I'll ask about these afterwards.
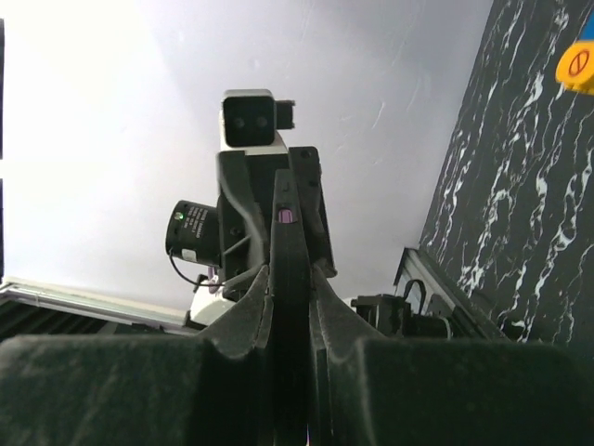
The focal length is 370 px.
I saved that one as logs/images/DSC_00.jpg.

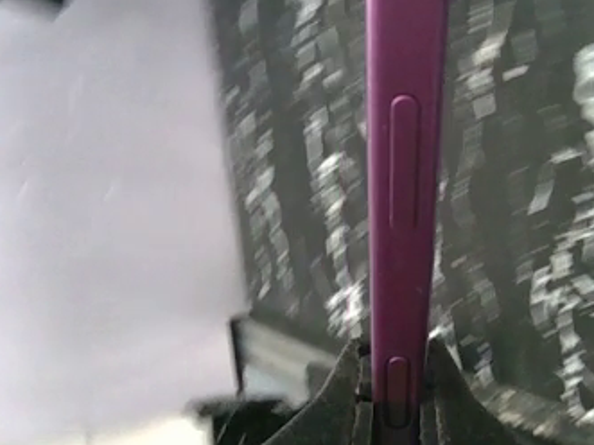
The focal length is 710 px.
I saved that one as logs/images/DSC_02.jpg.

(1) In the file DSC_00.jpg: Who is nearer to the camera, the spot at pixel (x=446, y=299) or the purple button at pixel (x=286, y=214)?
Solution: The purple button at pixel (x=286, y=214)
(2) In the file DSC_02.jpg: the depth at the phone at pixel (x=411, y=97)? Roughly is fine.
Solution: 81 mm
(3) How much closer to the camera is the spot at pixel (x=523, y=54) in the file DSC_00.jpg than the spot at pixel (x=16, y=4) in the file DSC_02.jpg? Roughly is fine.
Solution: 266 mm
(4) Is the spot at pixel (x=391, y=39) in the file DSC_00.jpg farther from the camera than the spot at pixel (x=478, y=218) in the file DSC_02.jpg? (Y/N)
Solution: Y
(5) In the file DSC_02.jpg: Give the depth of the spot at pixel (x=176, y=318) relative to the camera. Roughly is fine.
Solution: 858 mm
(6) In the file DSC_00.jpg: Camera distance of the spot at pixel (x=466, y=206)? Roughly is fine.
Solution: 590 mm
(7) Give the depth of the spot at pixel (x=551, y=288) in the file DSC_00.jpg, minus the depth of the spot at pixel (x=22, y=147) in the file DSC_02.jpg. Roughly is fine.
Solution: -416 mm
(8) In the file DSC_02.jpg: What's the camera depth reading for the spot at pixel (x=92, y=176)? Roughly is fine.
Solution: 812 mm
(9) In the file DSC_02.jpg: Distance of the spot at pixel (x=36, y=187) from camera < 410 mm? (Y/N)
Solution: N
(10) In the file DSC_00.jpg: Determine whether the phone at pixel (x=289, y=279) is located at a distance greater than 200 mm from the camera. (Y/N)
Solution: N
